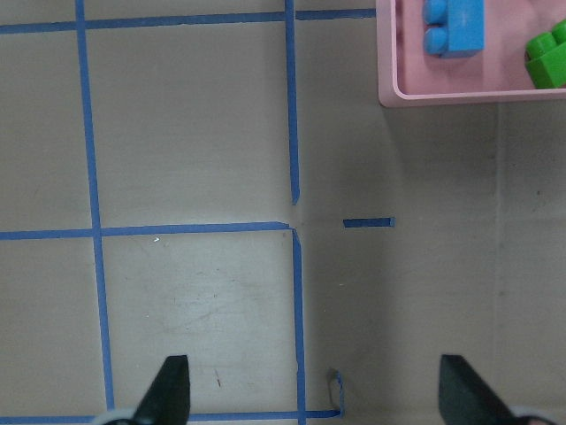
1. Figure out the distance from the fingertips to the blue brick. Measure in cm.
Estimated at 40.3 centimetres.
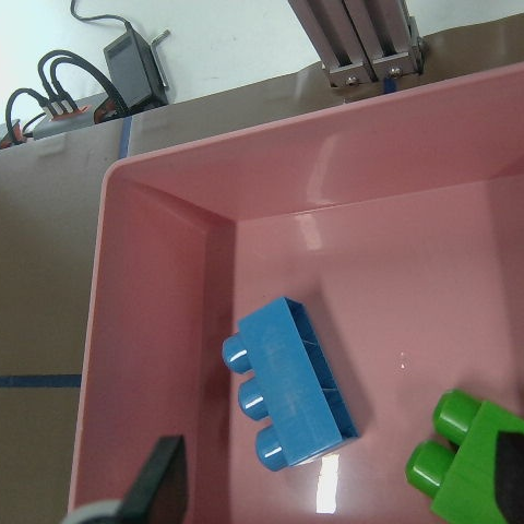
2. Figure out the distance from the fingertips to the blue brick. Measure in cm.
Estimated at 14.4 centimetres.
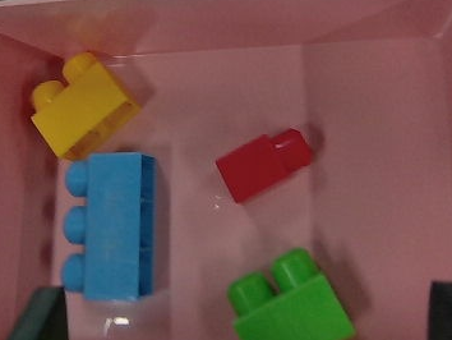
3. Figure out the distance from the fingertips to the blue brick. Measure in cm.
Estimated at 24.0 centimetres.
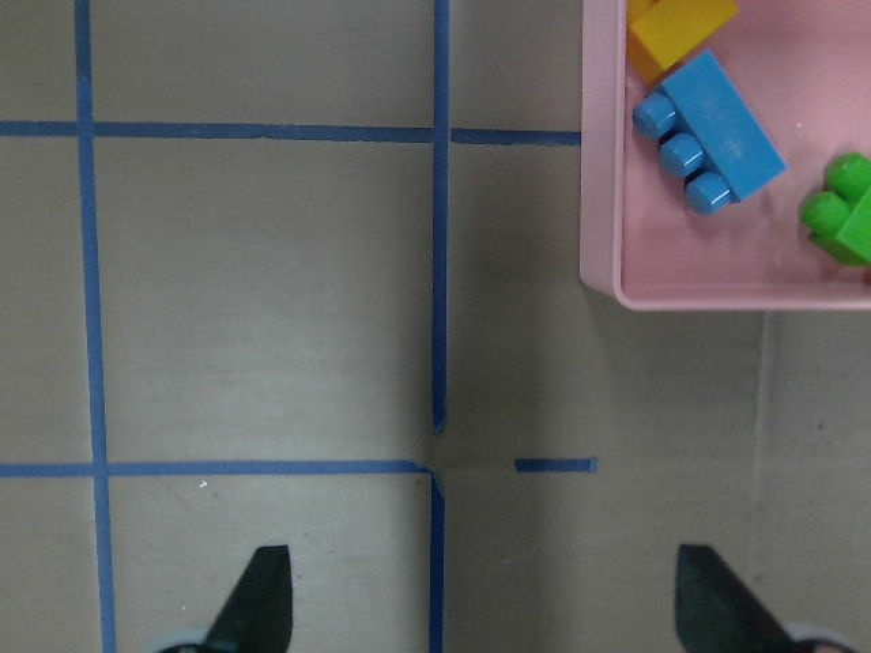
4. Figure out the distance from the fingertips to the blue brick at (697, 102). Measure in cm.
Estimated at 35.6 centimetres.
